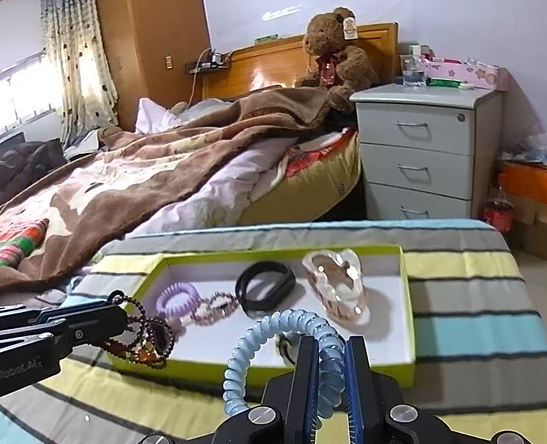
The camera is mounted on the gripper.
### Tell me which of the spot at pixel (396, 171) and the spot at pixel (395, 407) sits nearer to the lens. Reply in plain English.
Of the spot at pixel (396, 171) and the spot at pixel (395, 407), nearest the camera position is the spot at pixel (395, 407).

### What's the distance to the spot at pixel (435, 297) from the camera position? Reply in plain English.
Measured from the camera, the spot at pixel (435, 297) is 29.4 cm away.

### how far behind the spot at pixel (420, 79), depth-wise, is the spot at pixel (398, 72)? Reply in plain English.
The additional distance from the camera to the spot at pixel (398, 72), beyond the spot at pixel (420, 79), is 22.7 cm.

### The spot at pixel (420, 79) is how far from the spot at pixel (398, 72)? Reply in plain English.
Going straight from the spot at pixel (398, 72) to the spot at pixel (420, 79) covers 26.0 cm.

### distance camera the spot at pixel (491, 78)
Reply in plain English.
Along the camera's viewing axis, the spot at pixel (491, 78) is 92.5 cm out.

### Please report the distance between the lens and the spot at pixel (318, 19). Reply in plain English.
The spot at pixel (318, 19) has a depth from the camera of 117.0 cm.

